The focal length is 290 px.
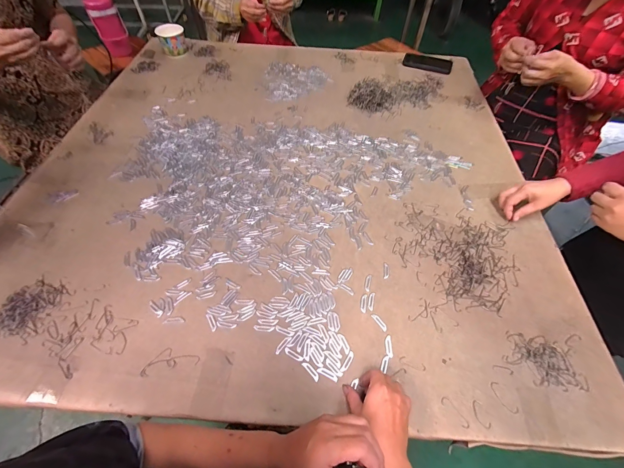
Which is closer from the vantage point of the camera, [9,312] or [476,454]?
[9,312]

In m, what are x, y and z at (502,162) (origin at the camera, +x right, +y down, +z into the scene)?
(0.512, -0.192, 0.767)

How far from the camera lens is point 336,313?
519 millimetres

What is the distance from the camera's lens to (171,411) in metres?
0.424

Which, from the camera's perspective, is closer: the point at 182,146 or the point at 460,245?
the point at 460,245

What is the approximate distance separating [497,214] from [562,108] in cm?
49.8

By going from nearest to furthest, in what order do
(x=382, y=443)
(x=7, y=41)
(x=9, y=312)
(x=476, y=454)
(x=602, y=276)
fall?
(x=382, y=443), (x=9, y=312), (x=602, y=276), (x=7, y=41), (x=476, y=454)

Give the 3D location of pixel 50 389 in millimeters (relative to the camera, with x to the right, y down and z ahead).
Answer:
(-405, 240, 443)

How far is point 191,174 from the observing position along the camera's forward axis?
0.712m

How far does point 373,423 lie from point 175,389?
0.301m

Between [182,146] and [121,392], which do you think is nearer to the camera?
[121,392]

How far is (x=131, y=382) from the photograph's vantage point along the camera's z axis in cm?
44.5

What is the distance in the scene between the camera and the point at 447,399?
44.7cm

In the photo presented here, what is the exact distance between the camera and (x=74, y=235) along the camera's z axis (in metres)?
0.600

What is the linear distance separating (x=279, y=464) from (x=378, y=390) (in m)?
0.152

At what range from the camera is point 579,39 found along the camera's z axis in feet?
2.584

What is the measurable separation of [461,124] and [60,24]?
1328mm

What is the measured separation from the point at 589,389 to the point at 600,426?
52 millimetres

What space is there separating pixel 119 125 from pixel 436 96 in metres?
0.991

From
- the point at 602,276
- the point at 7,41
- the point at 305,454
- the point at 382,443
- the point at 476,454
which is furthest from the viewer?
the point at 476,454

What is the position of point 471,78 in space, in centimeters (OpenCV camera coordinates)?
(56.7, -55.3, 101.6)

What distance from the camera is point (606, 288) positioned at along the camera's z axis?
59.5 centimetres

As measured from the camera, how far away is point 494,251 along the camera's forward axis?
61.0 cm
